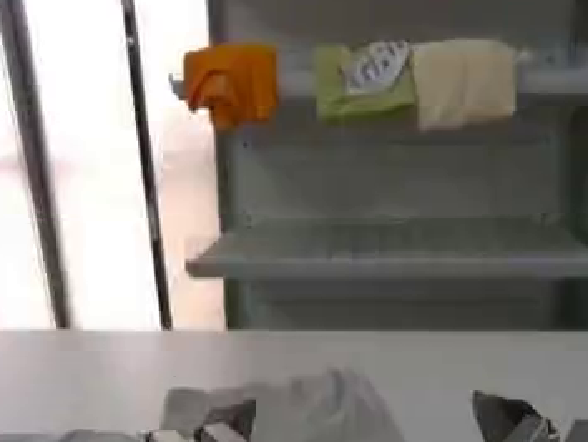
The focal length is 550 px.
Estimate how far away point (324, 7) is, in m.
1.38
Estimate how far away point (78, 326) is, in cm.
192.7
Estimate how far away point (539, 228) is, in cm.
138.2
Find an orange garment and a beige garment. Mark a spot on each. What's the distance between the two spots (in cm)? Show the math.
Orange garment: pixel (233, 83), depth ≈ 104.8 cm
Beige garment: pixel (460, 68), depth ≈ 103.3 cm
Offset across the image ≈ 43.2 cm
Depth offset = 104.8 − 103.3 = 1.5 cm
Total distance = √(offset across the image² + depth offset²) = √(43.2² + 1.5²) = 43.2 cm
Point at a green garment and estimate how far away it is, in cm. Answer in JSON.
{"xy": [339, 107], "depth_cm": 105.0}
